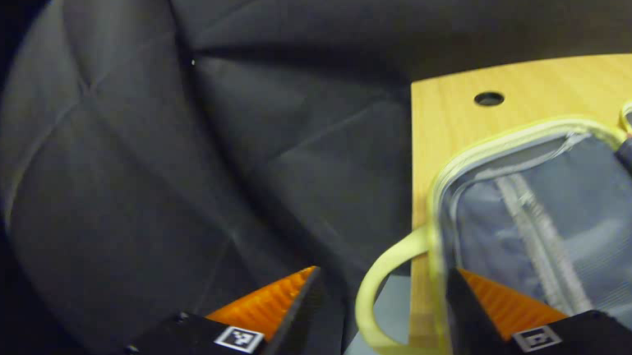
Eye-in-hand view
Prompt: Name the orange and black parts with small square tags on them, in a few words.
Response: The gripper's fingers

Prompt: Check whether the distance from the camera to the spot at pixel 587,179 is below 30 centimeters.
Response: yes

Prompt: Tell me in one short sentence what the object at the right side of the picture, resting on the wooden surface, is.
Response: It is a bag or case with yellow trim and a zipped mesh panel.

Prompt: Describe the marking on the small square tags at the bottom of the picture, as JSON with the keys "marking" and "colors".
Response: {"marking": "blocky square code pattern", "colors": ["black", "white"]}

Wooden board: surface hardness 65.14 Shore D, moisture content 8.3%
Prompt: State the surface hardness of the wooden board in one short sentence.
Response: The wooden board has a surface hardness of 65.14 Shore D.

